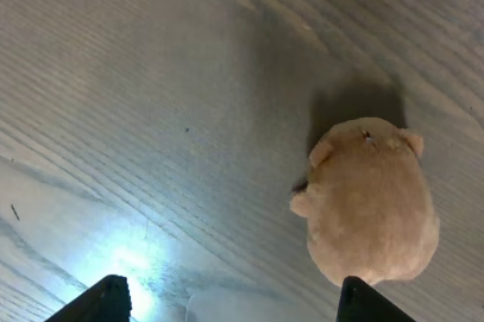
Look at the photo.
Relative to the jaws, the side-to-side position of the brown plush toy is 8 cm to the right.
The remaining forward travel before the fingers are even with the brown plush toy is 11 cm.
